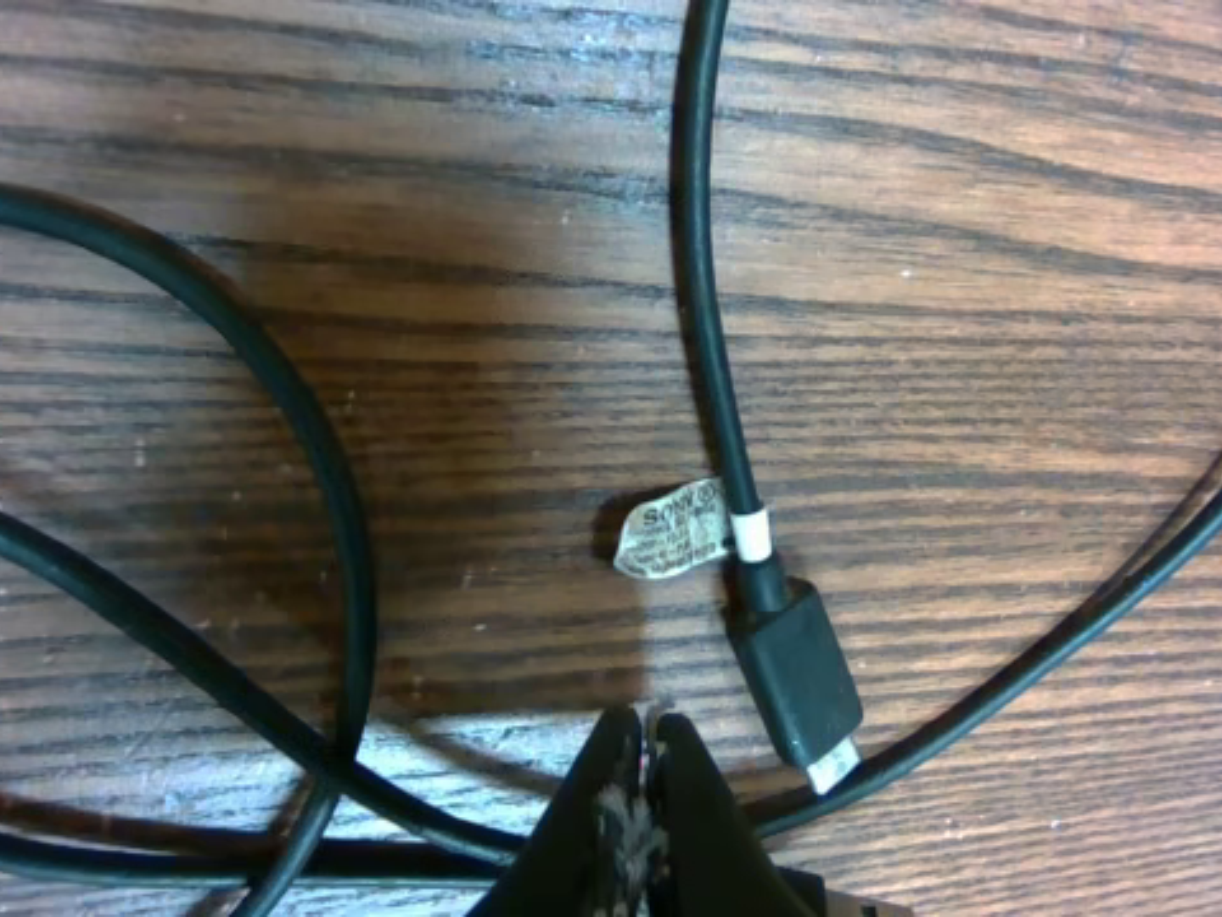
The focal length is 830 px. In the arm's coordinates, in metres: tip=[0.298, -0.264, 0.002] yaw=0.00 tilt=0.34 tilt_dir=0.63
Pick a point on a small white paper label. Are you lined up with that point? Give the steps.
Small white paper label: pixel (673, 533)
Where the gripper would land: (627, 706)
Offset right in the picture ≈ 0.004 m
Offset up in the picture ≈ 0.025 m
Picture right, in the arm's axes = (cos(yaw), sin(yaw)) = (cos(0.00), sin(0.00)) = (1.000, 0.000)
Picture up, in the arm's axes = (-sin(yaw), cos(yaw)) = (0.000, 1.000)
Move = offset right * picture right + offset up * picture up = 0.004 * (1.000, 0.000) + 0.025 * (0.000, 1.000) = (0.004, 0.025) m
New position = tip + move = (0.298, -0.264) + (0.004, 0.025) = (0.302, -0.239) m
Length of the move = sqrt(0.004^2 + 0.025^2) = 0.025 m
Lined up (within 0.02 m)? 0.025 >= 0.02, so no
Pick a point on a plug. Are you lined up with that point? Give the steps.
Plug: pixel (782, 635)
Where the gripper would land: (627, 706)
Offset right in the picture ≈ 0.017 m
Offset up in the picture ≈ 0.012 m
Picture right, in the arm's axes = (cos(yaw), sin(yaw)) = (cos(0.00), sin(0.00)) = (1.000, 0.000)
Picture up, in the arm's axes = (-sin(yaw), cos(yaw)) = (0.000, 1.000)
Move = offset right * picture right + offset up * picture up = 0.017 * (1.000, 0.000) + 0.012 * (0.000, 1.000) = (0.017, 0.012) m
New position = tip + move = (0.298, -0.264) + (0.017, 0.012) = (0.315, -0.252) m
Length of the move = sqrt(0.017^2 + 0.012^2) = 0.021 m
Lined up (within 0.02 m)? 0.021 >= 0.02, so no
